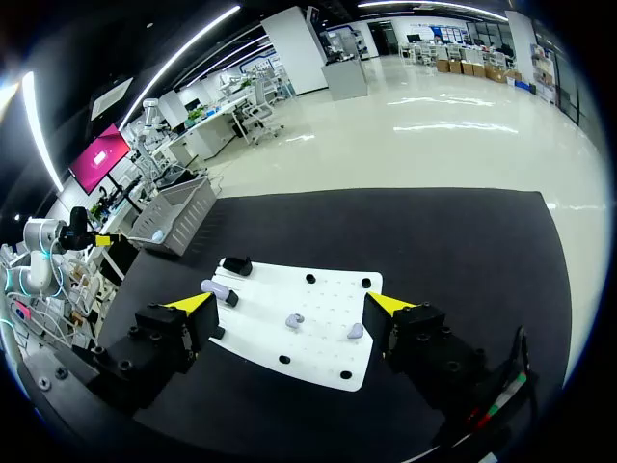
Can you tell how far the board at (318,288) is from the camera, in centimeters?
27.7 centimeters.
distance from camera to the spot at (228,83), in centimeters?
393.0 centimeters.
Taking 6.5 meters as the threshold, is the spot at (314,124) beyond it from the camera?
No.
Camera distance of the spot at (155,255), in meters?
0.530 meters.
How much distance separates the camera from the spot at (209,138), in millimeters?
3560 millimeters.
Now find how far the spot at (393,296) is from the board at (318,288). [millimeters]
105 millimeters.
